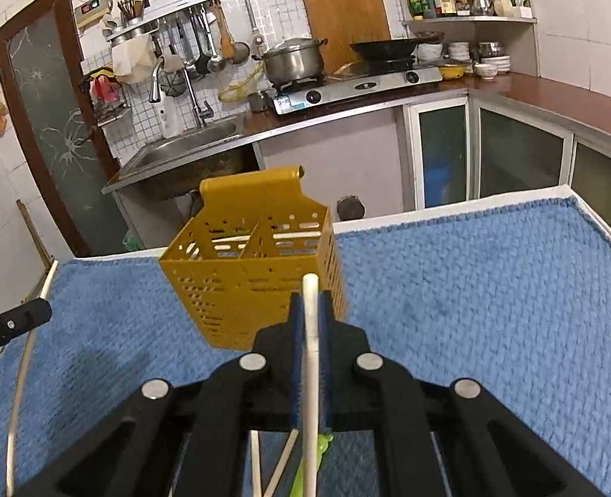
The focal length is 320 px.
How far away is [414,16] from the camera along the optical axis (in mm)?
1298

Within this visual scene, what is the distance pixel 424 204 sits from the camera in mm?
1332

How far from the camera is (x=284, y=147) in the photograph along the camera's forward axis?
3.634ft

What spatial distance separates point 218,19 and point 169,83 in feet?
1.293

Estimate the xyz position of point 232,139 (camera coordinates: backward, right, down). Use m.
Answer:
(-1.044, -0.259, -0.377)

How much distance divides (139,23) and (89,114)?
0.574 metres

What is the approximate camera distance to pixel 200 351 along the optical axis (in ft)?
1.107

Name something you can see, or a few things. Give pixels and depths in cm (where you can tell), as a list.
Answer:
- wok (384, 49): 109.4 cm
- holder (256, 271): 24.8 cm
- green-handled utensil (300, 487)
- towel (513, 317): 27.6 cm
- white chopstick (310, 374)

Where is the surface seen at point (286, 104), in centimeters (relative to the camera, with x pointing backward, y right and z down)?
(-105.1, -6.9, -51.1)

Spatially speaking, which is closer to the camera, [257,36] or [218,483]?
[218,483]

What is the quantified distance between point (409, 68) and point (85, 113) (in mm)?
1653

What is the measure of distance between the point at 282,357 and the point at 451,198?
1.467 meters

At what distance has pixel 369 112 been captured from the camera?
3.629 feet

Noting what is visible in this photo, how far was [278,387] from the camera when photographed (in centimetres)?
7.8

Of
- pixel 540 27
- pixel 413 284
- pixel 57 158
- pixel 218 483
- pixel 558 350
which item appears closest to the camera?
pixel 218 483

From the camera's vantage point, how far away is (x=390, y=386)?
0.072 m

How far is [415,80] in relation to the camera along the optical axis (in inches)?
42.32

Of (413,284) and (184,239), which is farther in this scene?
(413,284)
